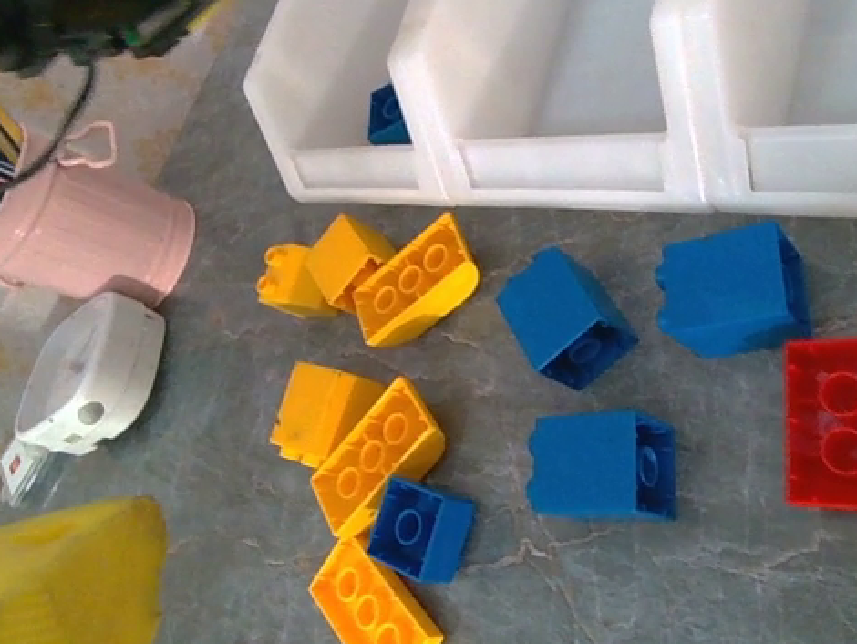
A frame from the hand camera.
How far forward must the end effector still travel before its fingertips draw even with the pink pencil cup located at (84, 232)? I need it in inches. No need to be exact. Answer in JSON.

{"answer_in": 13}

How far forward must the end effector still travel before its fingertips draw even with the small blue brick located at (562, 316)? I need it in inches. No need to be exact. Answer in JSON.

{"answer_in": 6}

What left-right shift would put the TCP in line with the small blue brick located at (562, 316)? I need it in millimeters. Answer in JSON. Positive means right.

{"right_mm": 14}

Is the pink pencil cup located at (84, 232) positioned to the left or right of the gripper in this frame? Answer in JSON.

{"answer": "left"}

